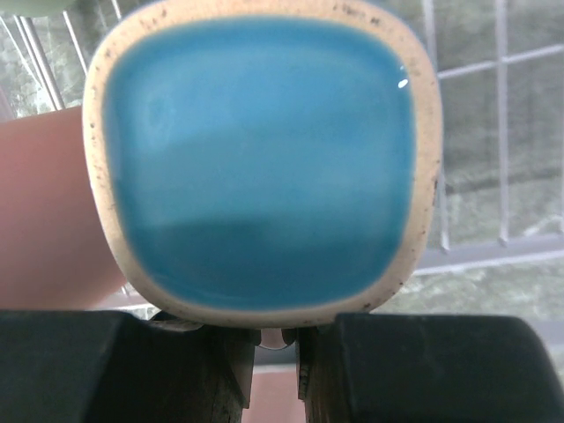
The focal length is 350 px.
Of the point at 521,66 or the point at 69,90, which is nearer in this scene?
the point at 521,66

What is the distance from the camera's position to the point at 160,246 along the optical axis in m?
0.069

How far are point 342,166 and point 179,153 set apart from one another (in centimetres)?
3.0

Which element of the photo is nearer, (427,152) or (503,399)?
(503,399)

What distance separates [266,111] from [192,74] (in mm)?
14

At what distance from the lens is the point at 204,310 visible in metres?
0.071

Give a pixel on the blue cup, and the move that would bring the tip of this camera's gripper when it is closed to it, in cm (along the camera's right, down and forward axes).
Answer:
(264,150), offset (0.1, -2.9, -8.6)

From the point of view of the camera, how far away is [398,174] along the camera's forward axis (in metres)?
0.063

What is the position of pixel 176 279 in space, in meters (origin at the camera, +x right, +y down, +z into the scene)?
(-0.023, 0.014, 0.070)

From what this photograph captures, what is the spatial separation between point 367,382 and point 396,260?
0.041 meters

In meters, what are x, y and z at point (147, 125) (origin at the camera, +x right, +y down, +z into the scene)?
(-0.026, -0.015, 0.063)

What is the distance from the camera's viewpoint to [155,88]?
0.061m

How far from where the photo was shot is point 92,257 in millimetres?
110

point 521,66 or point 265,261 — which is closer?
point 265,261

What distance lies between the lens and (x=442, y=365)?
0.031m

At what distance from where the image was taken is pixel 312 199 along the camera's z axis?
65mm

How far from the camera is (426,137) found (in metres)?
0.062

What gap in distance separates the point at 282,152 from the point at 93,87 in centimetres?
3.6
